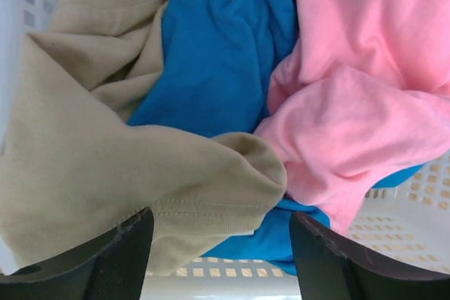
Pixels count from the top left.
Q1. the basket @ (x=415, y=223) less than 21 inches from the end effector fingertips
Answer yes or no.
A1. Yes

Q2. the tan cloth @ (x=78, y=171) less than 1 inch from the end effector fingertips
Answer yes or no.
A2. No

